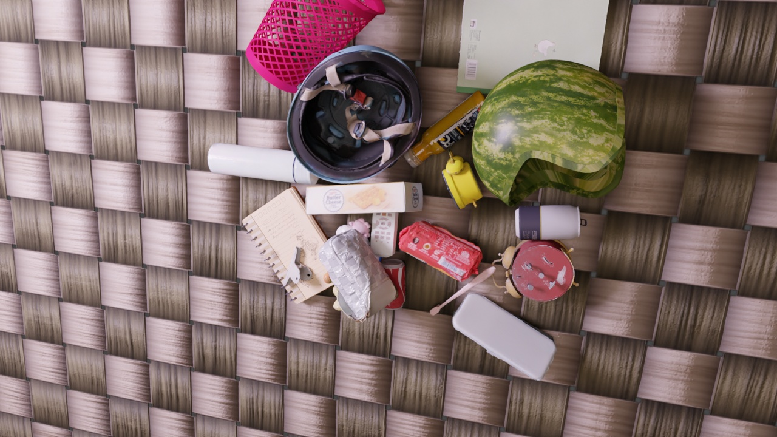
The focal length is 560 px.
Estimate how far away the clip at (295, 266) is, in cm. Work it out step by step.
Opposite edges: (301, 247), (285, 286)
Actual size ≈ 8.8 cm
Apparent size = √((301 - 285)² + (286 - 247)²) = 42 px
Distance from the camera = focal length · actual size / apparent size = 560 · 8.8 / 42 = 117.3 cm
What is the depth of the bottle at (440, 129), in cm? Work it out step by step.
Opposite edges: (406, 159), (484, 97)
Actual size ≈ 19.1 cm
Apparent size = √((484 - 406)² + (159 - 97)²) = 100 px
Distance from the camera = focal length · actual size / apparent size = 560 · 19.1 / 100 = 107.0 cm
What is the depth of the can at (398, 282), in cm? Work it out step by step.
Opposite edges: (392, 258), (398, 308)
Actual size ≈ 10.5 cm
Apparent size = √((398 - 392)² + (308 - 258)²) = 50 px
Distance from the camera = focal length · actual size / apparent size = 560 · 10.5 / 50 = 117.6 cm
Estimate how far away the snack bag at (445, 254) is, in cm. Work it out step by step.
Opposite edges: (400, 231), (478, 272)
Actual size ≈ 17.5 cm
Apparent size = √((478 - 400)² + (272 - 231)²) = 88 px
Distance from the camera = focal length · actual size / apparent size = 560 · 17.5 / 88 = 111.4 cm
